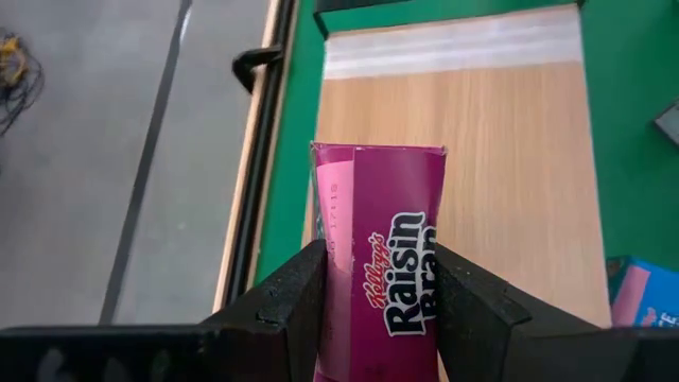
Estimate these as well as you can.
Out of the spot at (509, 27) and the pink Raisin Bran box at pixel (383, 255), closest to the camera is the pink Raisin Bran box at pixel (383, 255).
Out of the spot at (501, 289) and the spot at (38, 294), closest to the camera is the spot at (501, 289).
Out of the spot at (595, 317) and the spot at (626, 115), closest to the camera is the spot at (595, 317).
